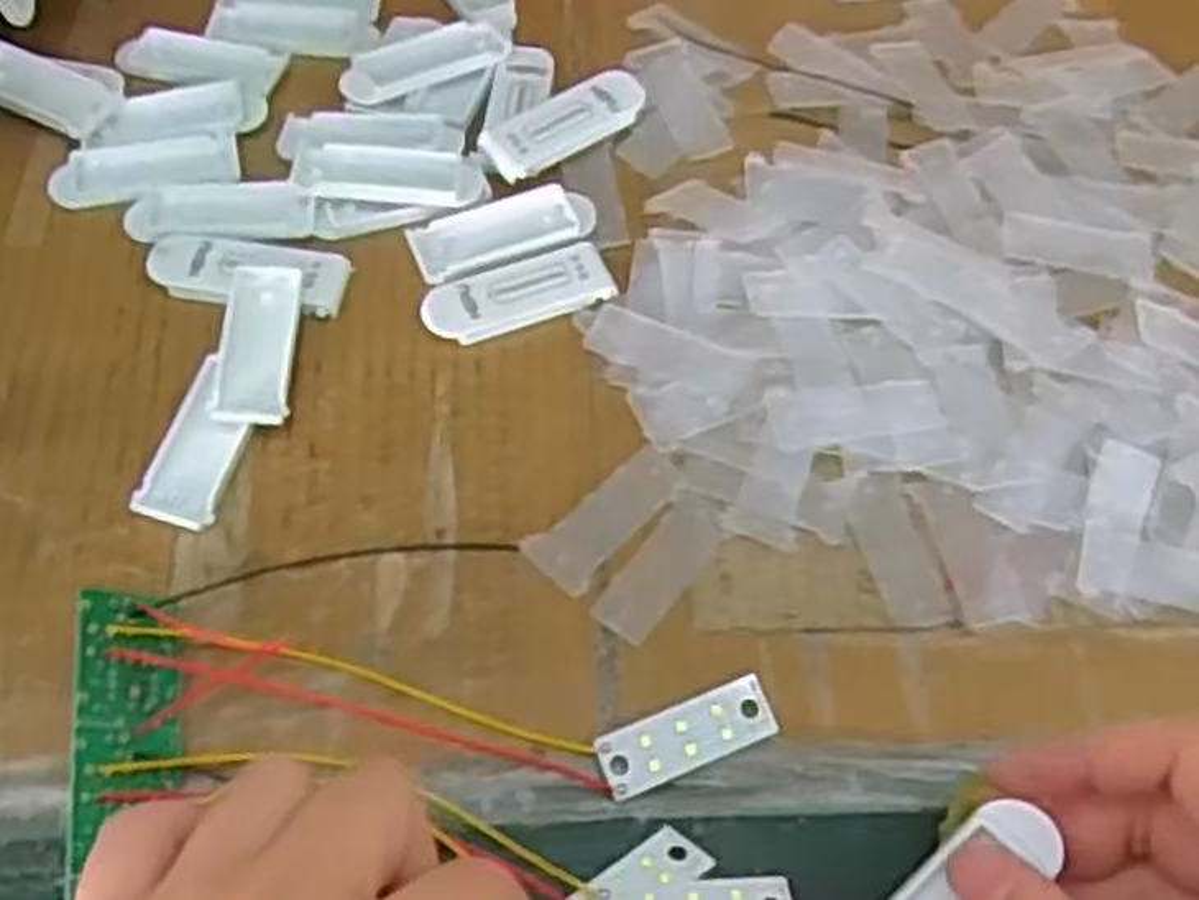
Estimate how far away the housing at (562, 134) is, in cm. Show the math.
Endpoints: (488, 162), (642, 85)
Real size ≈ 5.7 cm
Size in the image = √((642 - 488)² + (162 - 85)²) = 172 px
Focal length ≈ 1270 px
Distance = focal length · real size / size in the image = 1270 · 5.7 / 172 = 42.1 cm
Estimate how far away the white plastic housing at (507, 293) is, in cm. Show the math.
Endpoints: (422, 325), (607, 267)
Real size ≈ 5.8 cm
Size in the image = √((607 - 422)² + (325 - 267)²) = 194 px
Distance = focal length · real size / size in the image = 1270 · 5.8 / 194 = 38.0 cm
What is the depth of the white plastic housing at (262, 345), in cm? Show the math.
Endpoints: (266, 266), (247, 423)
Real size ≈ 4.5 cm
Size in the image = √((266 - 247)² + (423 - 266)²) = 158 px
Distance = focal length · real size / size in the image = 1270 · 4.5 / 158 = 36.2 cm
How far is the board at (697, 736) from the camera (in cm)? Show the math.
Endpoints: (601, 772), (768, 700)
Real size ≈ 4.6 cm
Size in the image = √((768 - 601)² + (772 - 700)²) = 182 px
Distance = focal length · real size / size in the image = 1270 · 4.6 / 182 = 32.1 cm
